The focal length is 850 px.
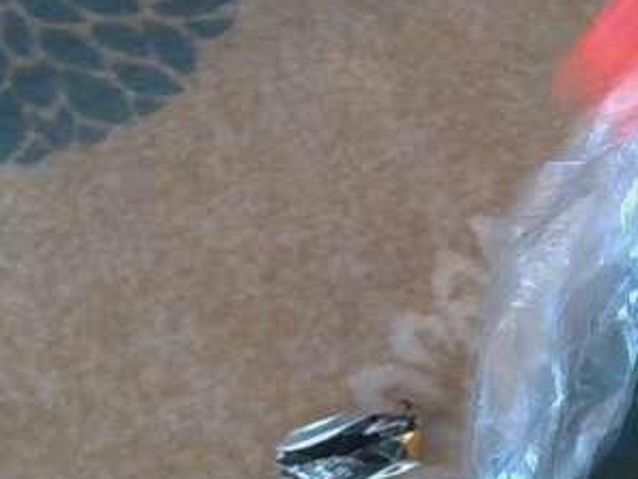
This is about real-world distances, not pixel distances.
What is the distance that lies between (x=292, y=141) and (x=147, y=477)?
0.812 feet

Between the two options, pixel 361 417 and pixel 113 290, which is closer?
pixel 361 417

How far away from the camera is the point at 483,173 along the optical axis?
1.936 feet

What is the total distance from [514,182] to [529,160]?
0.02 m

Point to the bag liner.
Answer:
(535, 350)

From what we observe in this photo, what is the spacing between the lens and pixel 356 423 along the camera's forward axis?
44.3 cm

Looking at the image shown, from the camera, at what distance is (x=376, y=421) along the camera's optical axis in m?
0.45

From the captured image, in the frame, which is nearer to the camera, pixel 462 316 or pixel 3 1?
pixel 462 316

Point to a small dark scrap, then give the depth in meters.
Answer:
(350, 449), 0.443 meters

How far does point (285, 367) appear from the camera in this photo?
1.735 feet

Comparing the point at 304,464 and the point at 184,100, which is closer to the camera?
the point at 304,464

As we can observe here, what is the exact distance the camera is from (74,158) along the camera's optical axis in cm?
61.6

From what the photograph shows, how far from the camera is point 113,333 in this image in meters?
0.55

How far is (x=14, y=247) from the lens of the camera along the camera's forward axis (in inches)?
22.99

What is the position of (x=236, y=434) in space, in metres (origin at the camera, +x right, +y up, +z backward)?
(-0.048, -0.116, -0.509)

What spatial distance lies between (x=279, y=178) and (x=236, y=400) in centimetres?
16.1

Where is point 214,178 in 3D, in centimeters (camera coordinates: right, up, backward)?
(-6.8, 4.0, -60.2)

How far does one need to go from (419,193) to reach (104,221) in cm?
20.8

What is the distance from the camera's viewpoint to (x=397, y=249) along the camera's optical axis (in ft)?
1.85
